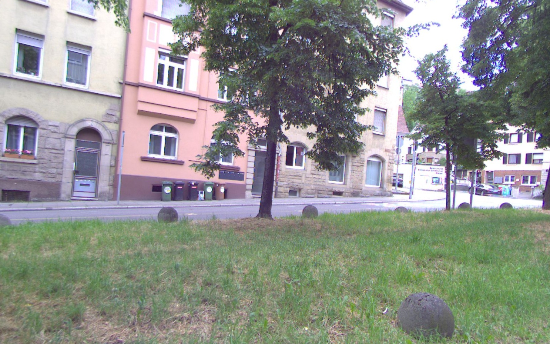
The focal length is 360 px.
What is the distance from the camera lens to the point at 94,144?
1630 cm

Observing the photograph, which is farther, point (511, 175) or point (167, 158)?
point (511, 175)

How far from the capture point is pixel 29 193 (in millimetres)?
14644

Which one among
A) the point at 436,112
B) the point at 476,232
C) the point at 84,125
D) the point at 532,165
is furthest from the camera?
the point at 532,165

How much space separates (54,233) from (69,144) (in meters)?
11.3

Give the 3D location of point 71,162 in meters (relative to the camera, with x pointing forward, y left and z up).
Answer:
(15.70, 9.00, 0.42)

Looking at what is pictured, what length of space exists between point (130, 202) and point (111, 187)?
6.98ft

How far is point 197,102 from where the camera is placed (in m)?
18.7

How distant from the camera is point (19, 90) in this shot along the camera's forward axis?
14.5m

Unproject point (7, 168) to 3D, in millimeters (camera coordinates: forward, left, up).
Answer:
(14270, 10885, 131)

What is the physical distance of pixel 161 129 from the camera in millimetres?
17895

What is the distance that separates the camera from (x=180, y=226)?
683cm

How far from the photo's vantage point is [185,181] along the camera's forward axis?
718 inches

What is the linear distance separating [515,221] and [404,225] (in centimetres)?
316

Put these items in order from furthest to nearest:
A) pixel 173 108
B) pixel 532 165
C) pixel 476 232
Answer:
pixel 532 165 → pixel 173 108 → pixel 476 232

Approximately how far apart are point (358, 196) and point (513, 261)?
16740 millimetres

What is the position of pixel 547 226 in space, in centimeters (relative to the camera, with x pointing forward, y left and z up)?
(960, -690, -133)

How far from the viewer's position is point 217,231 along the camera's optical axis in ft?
21.3

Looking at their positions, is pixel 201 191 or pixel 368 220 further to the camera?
pixel 201 191

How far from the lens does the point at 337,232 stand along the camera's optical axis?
24.7 ft

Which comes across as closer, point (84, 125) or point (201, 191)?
point (84, 125)

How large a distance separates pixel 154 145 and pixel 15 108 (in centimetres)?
801

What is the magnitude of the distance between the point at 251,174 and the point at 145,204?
7.25m
